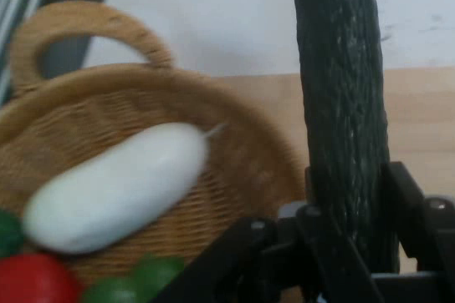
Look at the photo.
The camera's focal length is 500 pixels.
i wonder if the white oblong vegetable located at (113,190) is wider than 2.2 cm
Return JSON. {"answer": true}
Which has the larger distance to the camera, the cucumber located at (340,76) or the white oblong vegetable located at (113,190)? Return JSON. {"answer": "white oblong vegetable"}
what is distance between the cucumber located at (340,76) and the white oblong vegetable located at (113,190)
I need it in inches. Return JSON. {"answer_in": 8.1}
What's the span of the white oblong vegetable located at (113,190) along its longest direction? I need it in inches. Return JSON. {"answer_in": 5.0}
